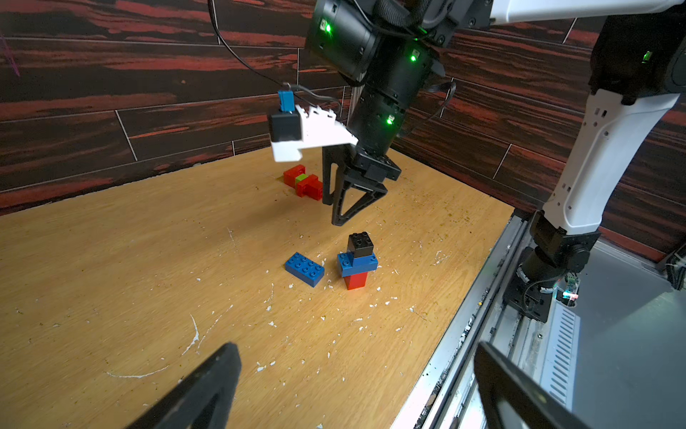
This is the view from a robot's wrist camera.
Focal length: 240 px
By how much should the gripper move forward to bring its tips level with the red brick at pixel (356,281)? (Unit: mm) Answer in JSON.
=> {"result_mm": 259}
